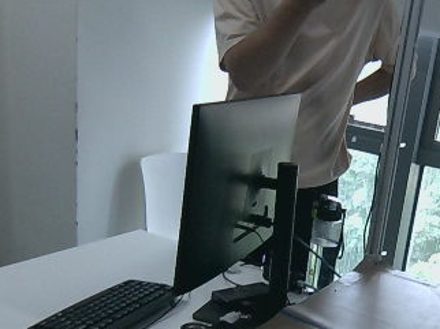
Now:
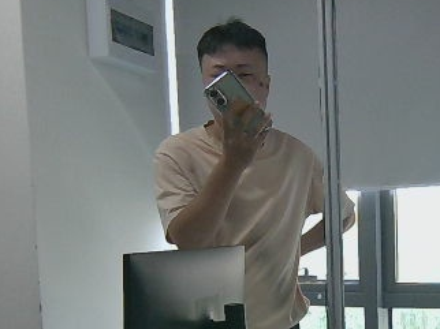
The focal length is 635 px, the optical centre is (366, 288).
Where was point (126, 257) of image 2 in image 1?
[196, 107]
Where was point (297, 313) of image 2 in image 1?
[338, 169]
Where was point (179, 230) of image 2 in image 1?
[236, 61]
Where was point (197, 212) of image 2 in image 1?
[255, 48]
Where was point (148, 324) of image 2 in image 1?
[206, 180]
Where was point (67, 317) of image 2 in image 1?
[101, 121]
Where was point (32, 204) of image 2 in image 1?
out of view
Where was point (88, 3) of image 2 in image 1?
out of view
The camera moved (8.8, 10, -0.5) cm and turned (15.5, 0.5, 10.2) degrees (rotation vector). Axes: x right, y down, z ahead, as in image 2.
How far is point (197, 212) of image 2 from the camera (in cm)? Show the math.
Match in image 1: (255, 48)
Lens distortion: small
Corrected for the turn = (255, 48) rotated by (-15.5, -0.5, -10.2) degrees = (232, 251)
Disparity in y = 251 - 212 = 39 px
Pixels from centre = 251 - 288 = -37 px
Depth = (focal length * move down - pixels from centre * move ahead) / disparity = (635 * 10 - (-37) * (-0.5)) / 39 = (6350 - 18.5) / 39 = 6331.5 / 39 = 162.3 cm
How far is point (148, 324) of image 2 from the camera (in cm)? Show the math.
Match in image 1: (206, 180)
Lens distortion: small
Corrected for the turn = (206, 180) rotated by (-15.5, -0.5, -10.2) degrees = (199, 383)
Disparity in y = 383 - 324 = 59 px
Pixels from centre = 383 - 288 = 95 px
Depth = (focal length * move down - pixels from centre * move ahead) / disparity = (635 * 10 - 95 * (-0.5)) / 59 = (6350 - (-47.5)) / 59 = 6397.5 / 59 = 108.4 cm
